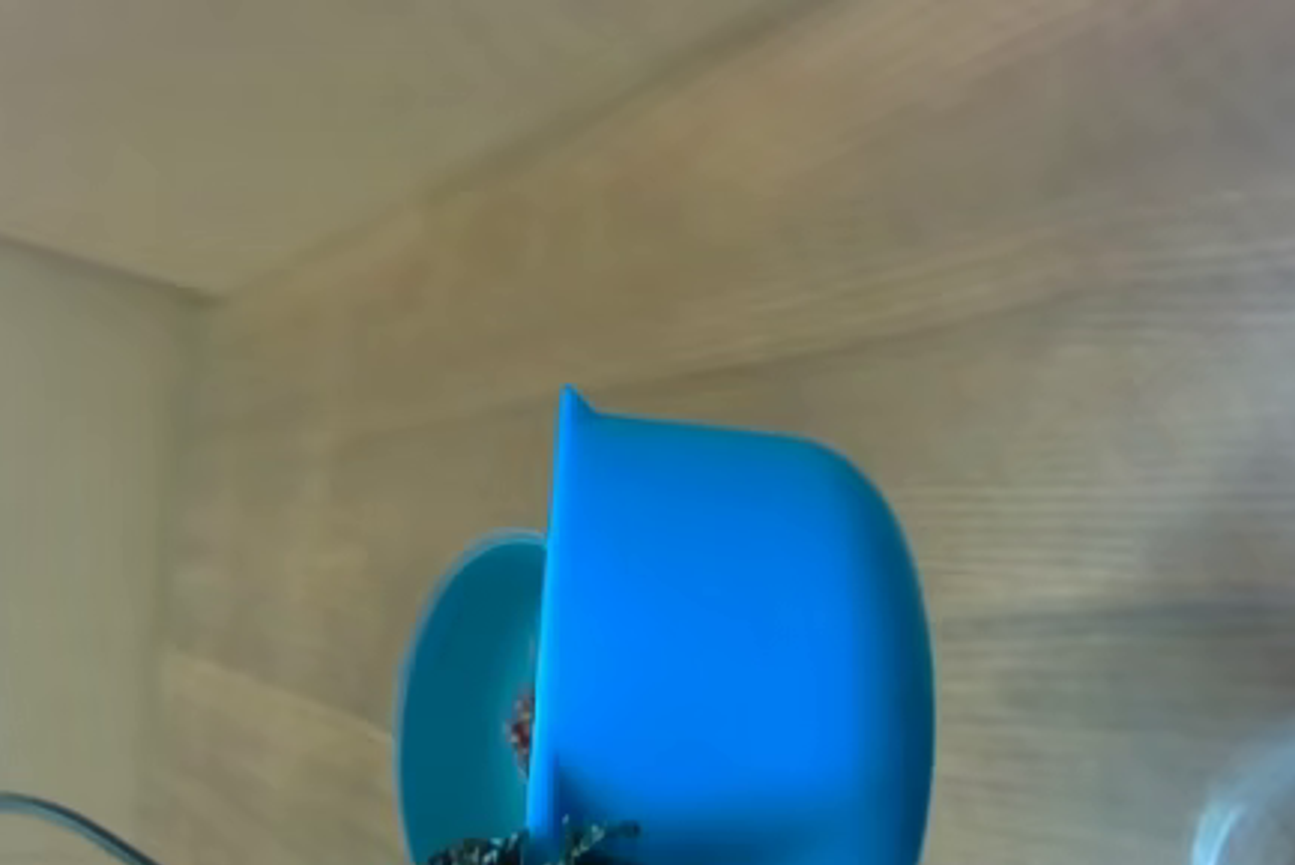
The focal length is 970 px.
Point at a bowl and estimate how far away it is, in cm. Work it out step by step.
Pixel: (471, 659)
Opposite edges: (400, 703), (510, 711)
Span in the image = sqrt((510 - 400)^2 + (711 - 703)^2) = 110 px
True span ≈ 5.1 cm
Distance = focal length * true span / span in the image = 970 * 5.1 / 110 = 45.0 cm
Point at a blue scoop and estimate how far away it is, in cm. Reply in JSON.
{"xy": [734, 642], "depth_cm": 10.0}
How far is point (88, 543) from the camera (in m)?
1.038
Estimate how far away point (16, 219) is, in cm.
85.0
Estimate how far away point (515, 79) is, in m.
0.531
